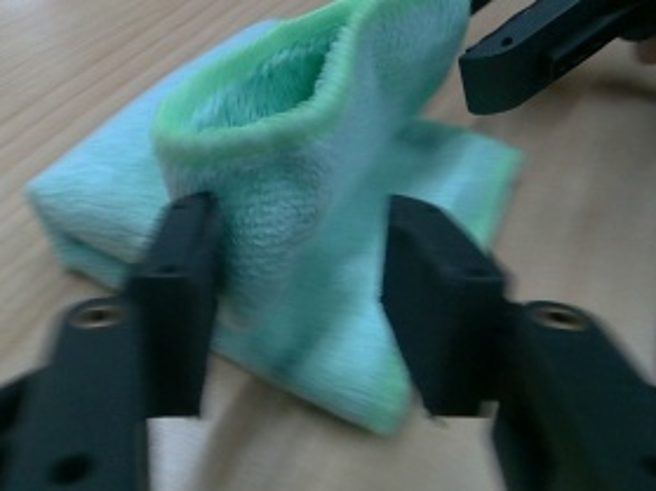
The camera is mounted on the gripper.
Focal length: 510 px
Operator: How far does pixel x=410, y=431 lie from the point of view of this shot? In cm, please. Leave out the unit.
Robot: 13.4
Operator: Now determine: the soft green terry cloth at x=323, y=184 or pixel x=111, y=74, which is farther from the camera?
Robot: pixel x=111, y=74
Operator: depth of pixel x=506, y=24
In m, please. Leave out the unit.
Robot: 0.147
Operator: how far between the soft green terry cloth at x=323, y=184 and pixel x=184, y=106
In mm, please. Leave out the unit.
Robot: 35
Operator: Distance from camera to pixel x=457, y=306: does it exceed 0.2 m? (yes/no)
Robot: No
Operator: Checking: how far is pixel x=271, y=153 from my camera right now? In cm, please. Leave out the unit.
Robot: 10.8
